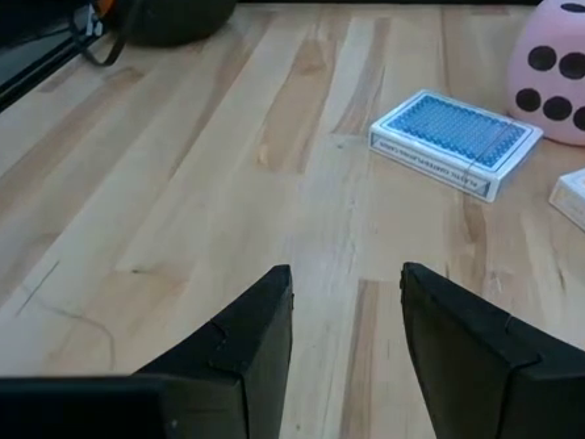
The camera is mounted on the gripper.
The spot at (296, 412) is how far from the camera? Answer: 173 millimeters
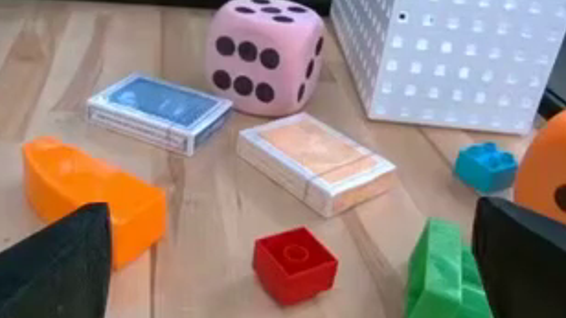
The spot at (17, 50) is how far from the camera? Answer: 538 millimeters
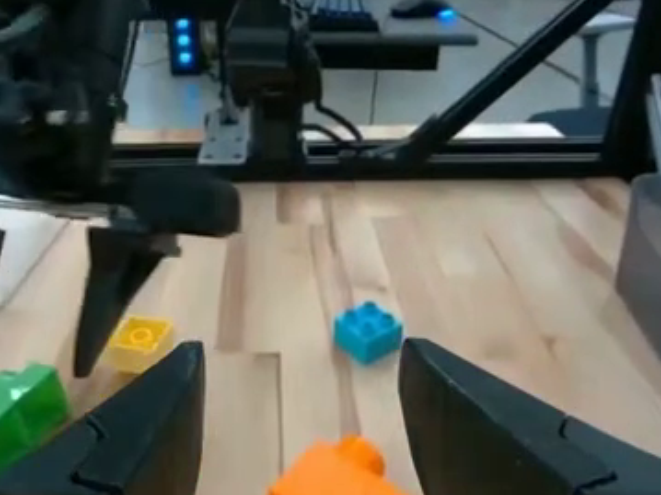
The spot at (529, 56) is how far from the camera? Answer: 593 millimeters
